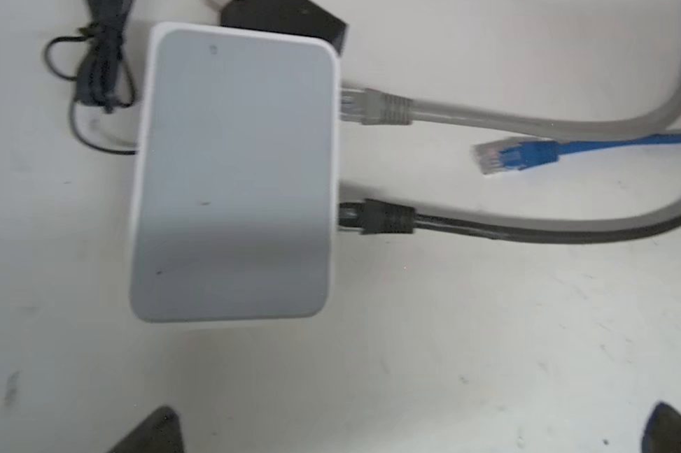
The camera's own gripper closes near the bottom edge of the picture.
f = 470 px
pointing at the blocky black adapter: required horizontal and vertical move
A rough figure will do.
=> Getting the TCP in line with the blocky black adapter takes 0.06 m left and 0.05 m up.
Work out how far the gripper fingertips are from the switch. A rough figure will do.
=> The straight-line distance between the gripper tips and the switch is 0.11 m.
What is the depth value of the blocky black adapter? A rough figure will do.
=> In this image, the depth of the blocky black adapter is roughly 0.22 m.
